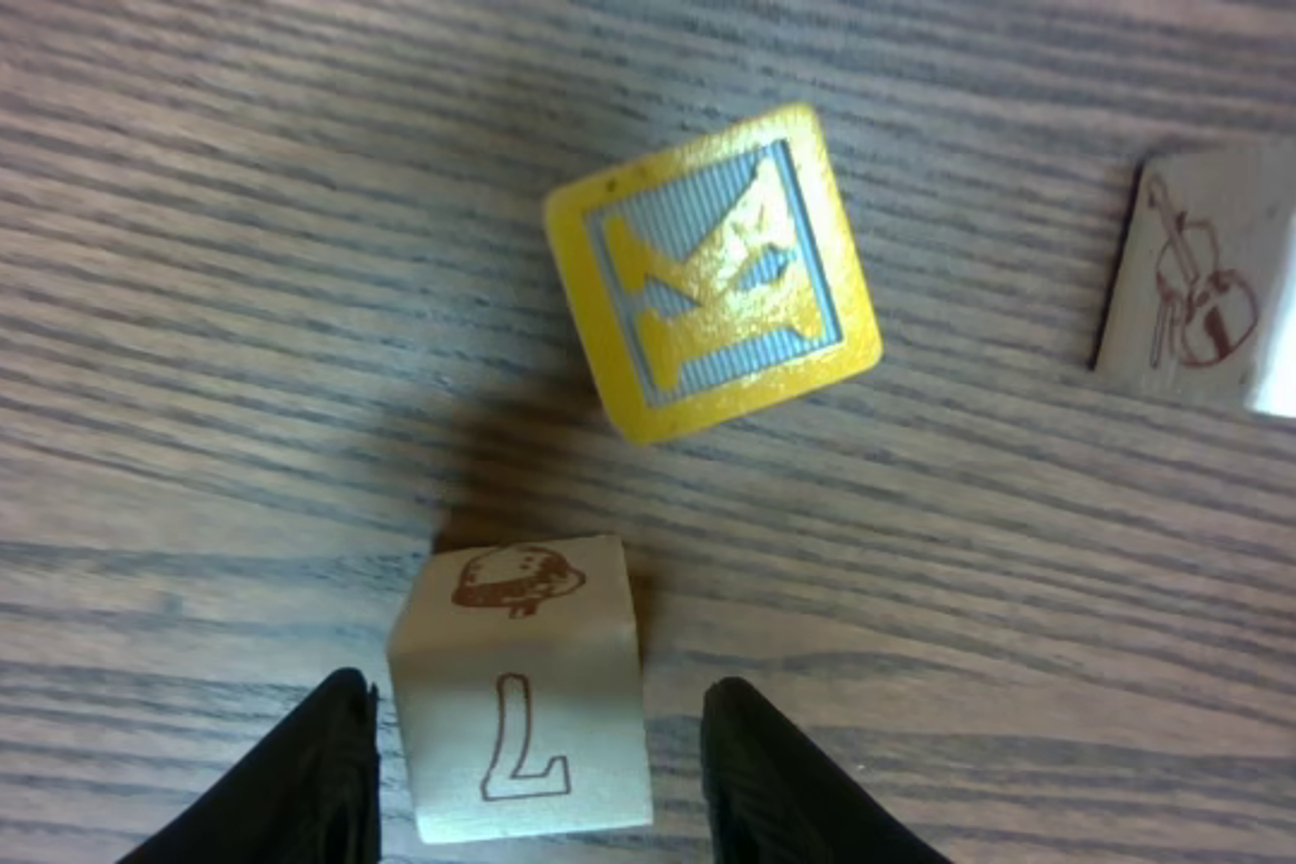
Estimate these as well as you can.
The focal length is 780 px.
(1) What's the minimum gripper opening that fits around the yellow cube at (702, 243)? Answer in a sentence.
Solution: I'd put it at 3.0 cm.
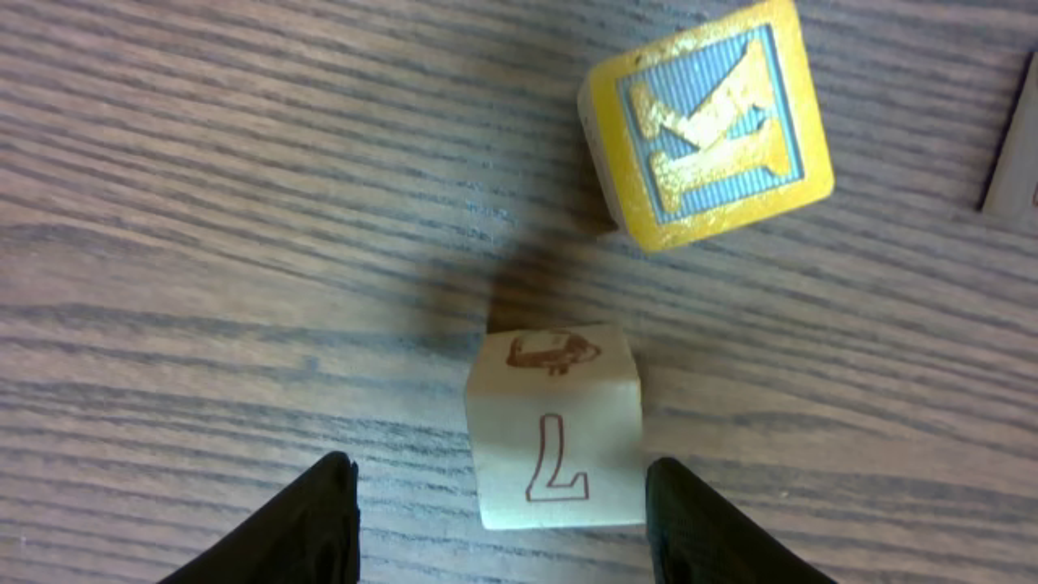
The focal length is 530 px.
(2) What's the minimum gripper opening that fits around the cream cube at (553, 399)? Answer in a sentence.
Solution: I'd put it at 3.0 cm.
